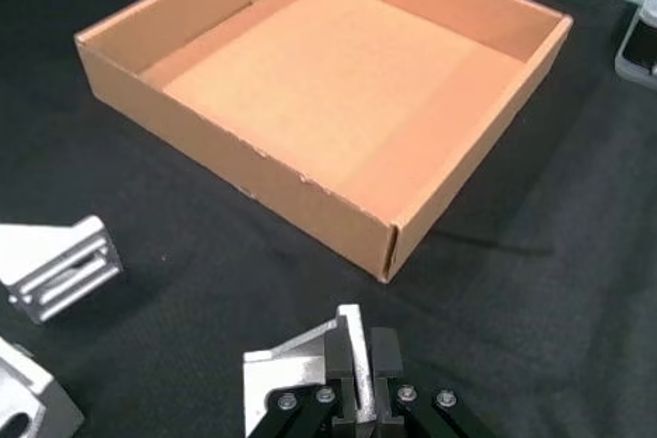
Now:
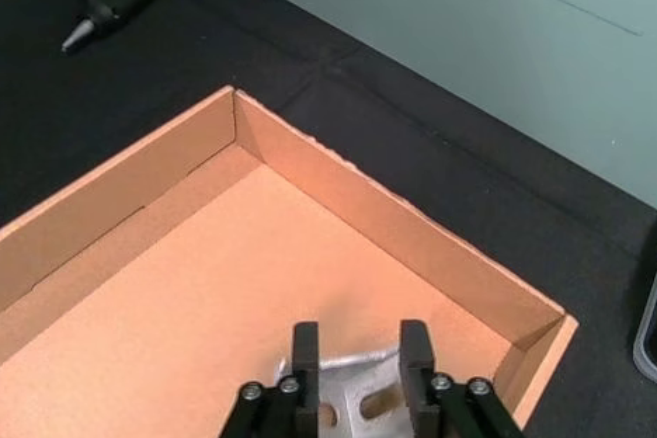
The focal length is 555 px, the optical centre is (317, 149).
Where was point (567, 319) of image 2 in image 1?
[564, 19]
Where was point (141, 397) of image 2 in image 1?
[278, 90]
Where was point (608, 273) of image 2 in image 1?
[593, 31]
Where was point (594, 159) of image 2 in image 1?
hidden
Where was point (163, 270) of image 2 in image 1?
[275, 33]
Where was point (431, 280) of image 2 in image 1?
[466, 32]
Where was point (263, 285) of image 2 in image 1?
[347, 38]
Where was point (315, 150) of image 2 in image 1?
out of view
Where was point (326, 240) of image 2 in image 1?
[386, 17]
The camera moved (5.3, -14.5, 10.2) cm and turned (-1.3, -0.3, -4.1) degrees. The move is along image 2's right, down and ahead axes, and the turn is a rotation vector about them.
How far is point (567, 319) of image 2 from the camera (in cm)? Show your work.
Match in image 1: (564, 19)
Lens distortion: small
Without the rotation = (564, 19) rotated by (1.3, 0.3, 4.1) degrees = (578, 24)
Disparity in y = 24 - 319 = -295 px
Pixels from centre = 24 - 149 = -125 px
Depth = (focal length * move down - pixels from centre * move ahead) / disparity = (555 * (-14.5) - (-125) * 10.2) / (-295) = (-8047.5 - (-1275)) / (-295) = -6772.5 / (-295) = 23.0 cm
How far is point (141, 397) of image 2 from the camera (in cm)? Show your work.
Match in image 1: (278, 90)
Lens distortion: small
Without the rotation = (278, 90) rotated by (1.3, 0.3, 4.1) degrees = (286, 75)
Disparity in y = 75 - 397 = -322 px
Pixels from centre = 75 - 149 = -74 px
Depth = (focal length * move down - pixels from centre * move ahead) / disparity = (555 * (-14.5) - (-74) * 10.2) / (-322) = (-8047.5 - (-754.8)) / (-322) = -7292.7 / (-322) = 22.6 cm
